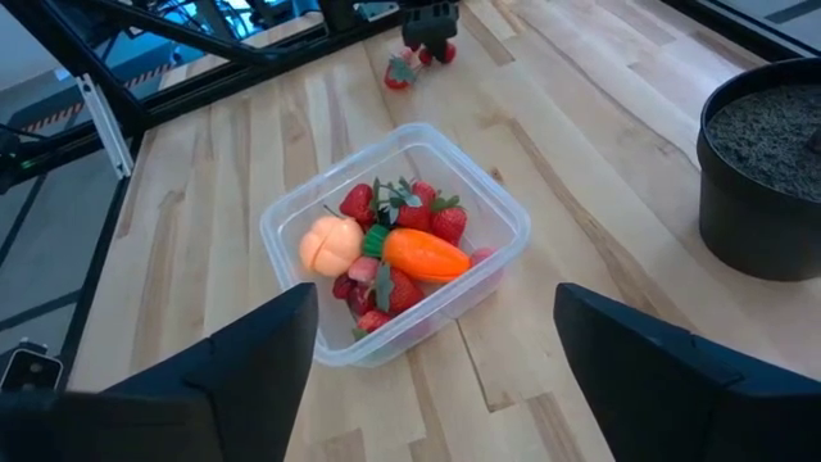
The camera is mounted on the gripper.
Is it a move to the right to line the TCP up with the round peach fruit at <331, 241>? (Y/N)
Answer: N
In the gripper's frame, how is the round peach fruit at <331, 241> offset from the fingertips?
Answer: 2.9 in to the left / 2.9 in down / 8.7 in forward
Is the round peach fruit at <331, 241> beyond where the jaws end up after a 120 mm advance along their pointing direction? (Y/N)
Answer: Y
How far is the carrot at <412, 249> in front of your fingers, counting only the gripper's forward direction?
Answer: 7.9 in
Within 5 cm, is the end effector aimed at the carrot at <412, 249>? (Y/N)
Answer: N
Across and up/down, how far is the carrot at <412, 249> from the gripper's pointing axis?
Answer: 0.3 in to the left / 2.8 in down
